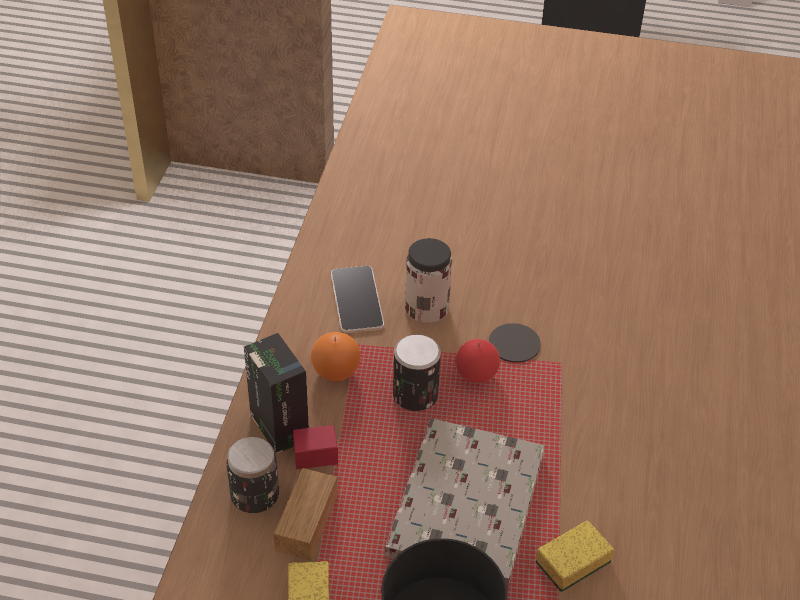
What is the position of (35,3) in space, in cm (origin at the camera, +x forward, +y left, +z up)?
(448.8, 132.2, 107.6)

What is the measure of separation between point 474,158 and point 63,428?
1.329 meters

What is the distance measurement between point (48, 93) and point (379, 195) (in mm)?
2113

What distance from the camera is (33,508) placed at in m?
2.937

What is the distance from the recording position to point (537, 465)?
6.224ft

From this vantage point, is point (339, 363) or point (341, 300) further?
point (341, 300)

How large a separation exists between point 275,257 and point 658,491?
1.876m

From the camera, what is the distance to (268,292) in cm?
346.5

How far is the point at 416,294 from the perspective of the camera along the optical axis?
2.096m

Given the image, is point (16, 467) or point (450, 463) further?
point (16, 467)

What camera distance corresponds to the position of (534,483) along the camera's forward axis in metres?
1.873

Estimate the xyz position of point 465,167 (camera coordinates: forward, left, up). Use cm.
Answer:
(244.8, -13.0, 26.2)

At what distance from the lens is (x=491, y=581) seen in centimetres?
172.0

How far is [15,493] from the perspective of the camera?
2966 mm

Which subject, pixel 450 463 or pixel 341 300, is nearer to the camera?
pixel 450 463

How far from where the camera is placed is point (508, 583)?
5.783 ft

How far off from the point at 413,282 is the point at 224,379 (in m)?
1.272
